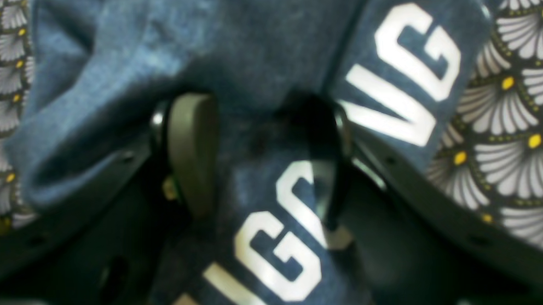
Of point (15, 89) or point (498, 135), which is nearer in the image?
point (498, 135)

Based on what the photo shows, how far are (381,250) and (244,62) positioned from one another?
0.233 ft

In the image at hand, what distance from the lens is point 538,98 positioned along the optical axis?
12.5 centimetres

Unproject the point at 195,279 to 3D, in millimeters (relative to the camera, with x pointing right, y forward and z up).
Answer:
(-29, 114, -47)

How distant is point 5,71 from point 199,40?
0.21 m

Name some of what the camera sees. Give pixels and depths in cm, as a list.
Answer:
- slate-blue fabric [194,23]: 9.3 cm

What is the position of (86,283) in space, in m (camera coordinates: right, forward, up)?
(-0.038, 0.061, -0.027)

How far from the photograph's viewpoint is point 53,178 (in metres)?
0.11

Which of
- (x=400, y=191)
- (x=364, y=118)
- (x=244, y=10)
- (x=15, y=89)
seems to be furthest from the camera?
(x=15, y=89)

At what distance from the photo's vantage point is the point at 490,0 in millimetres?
131

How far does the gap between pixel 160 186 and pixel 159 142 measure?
1.4cm

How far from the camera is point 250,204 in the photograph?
0.12 meters

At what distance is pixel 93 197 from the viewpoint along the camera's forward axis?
0.07m

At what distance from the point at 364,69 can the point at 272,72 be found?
3.6 centimetres

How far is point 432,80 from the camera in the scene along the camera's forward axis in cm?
11.3

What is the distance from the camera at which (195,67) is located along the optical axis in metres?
0.10

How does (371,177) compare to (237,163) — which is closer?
(371,177)

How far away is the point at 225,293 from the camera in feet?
0.37
